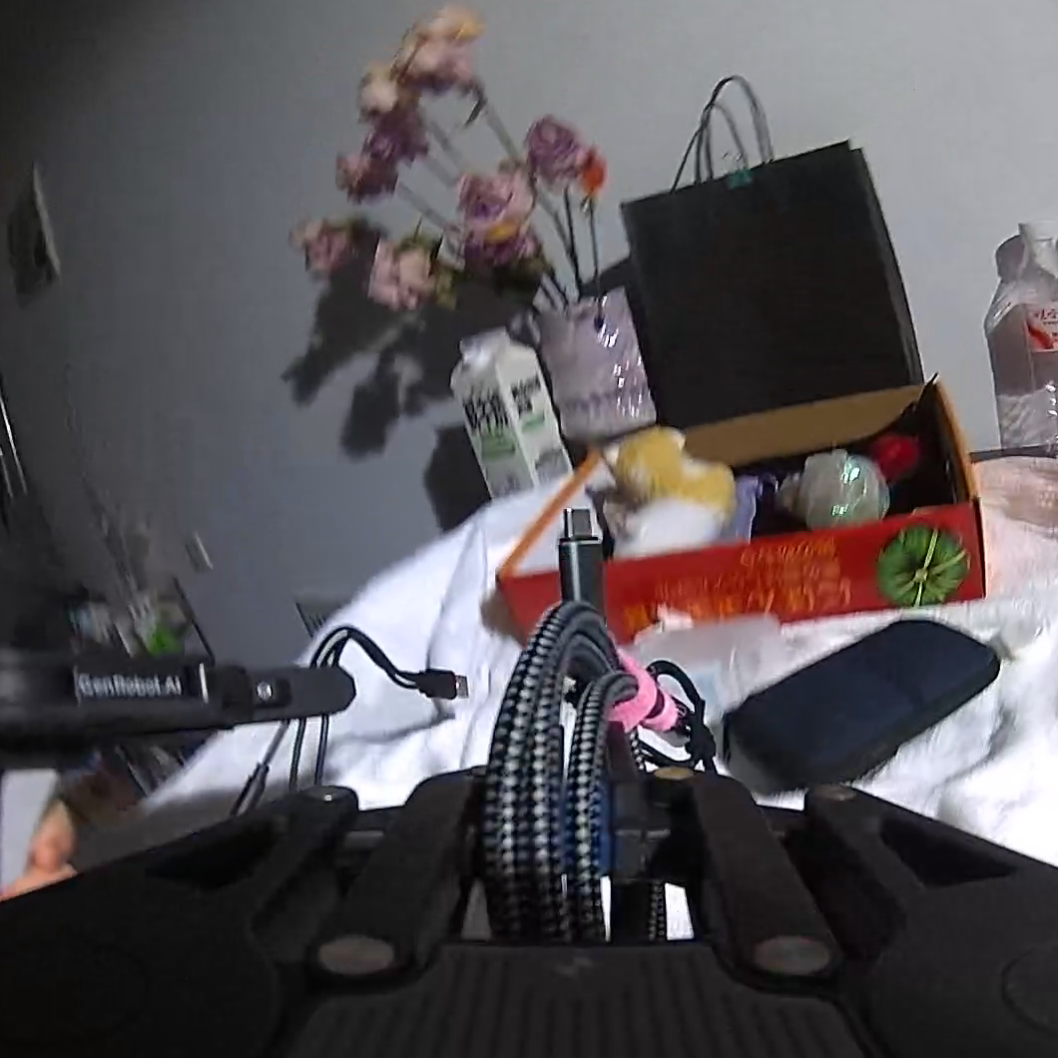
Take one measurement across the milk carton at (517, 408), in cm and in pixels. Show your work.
True span ≈ 9.6 cm
Endpoints: (467, 426), (550, 397)
Span in pixels = √((550 − 467)² + (426 − 397)²) = 88 px
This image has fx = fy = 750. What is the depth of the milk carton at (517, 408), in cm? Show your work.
Distance from the camera = focal length × true span / span in pixels = 750 × 9.6 / 88 = 81.8 cm
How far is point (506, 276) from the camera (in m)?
0.74
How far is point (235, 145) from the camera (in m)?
1.02
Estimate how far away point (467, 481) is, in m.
1.08
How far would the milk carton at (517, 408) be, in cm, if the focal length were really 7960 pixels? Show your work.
Distance from the camera = focal length × true span / span in pixels = 7960 × 9.6 / 88 = 868.4 cm
